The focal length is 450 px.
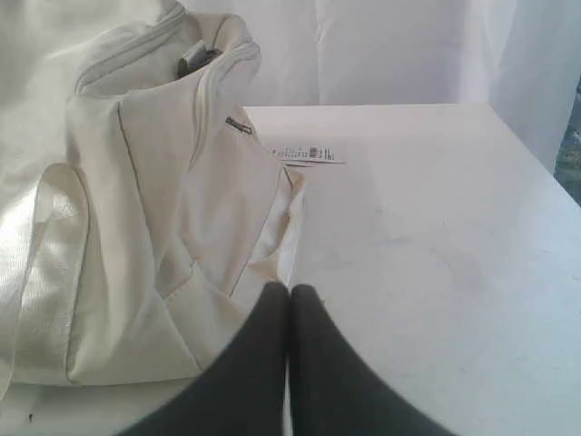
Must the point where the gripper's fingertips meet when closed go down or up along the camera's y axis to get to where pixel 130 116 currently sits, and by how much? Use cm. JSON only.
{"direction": "up", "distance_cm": 7.8}

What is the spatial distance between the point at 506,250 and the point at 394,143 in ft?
0.793

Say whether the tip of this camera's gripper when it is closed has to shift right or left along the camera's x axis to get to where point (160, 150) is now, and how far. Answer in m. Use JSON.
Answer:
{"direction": "left", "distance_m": 0.071}

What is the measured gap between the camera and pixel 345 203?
0.496 meters

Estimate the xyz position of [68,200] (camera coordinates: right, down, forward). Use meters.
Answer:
(-0.129, 0.000, 0.263)

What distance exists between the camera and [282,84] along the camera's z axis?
0.821 meters

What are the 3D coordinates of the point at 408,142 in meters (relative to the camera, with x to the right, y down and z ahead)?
(0.165, -0.080, 0.619)

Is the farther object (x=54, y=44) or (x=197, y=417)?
(x=54, y=44)

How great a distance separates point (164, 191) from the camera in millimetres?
251

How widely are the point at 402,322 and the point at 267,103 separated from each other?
0.573 meters

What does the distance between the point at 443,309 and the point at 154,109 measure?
267mm

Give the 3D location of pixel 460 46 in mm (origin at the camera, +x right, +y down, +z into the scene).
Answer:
(296, -264, 780)

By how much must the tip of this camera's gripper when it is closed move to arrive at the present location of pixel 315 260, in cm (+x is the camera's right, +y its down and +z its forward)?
(2.5, 2.4, 29.6)

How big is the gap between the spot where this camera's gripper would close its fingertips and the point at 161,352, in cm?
16.7

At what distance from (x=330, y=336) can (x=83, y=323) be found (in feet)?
0.705

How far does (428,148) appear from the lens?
0.601 m

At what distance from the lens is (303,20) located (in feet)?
2.514

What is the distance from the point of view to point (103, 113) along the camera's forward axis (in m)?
0.252

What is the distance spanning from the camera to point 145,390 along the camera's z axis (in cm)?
30.9

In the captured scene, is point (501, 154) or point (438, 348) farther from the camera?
point (501, 154)

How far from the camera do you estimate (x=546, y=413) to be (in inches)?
11.31

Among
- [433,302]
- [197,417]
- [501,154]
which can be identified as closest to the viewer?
[197,417]

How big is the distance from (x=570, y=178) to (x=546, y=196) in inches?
74.81

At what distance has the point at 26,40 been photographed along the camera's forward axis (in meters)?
0.423

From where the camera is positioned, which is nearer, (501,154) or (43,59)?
(43,59)

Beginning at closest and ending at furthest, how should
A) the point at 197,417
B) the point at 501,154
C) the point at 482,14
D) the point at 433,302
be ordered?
1. the point at 197,417
2. the point at 433,302
3. the point at 501,154
4. the point at 482,14

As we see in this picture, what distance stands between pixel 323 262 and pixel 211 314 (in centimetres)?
15.1
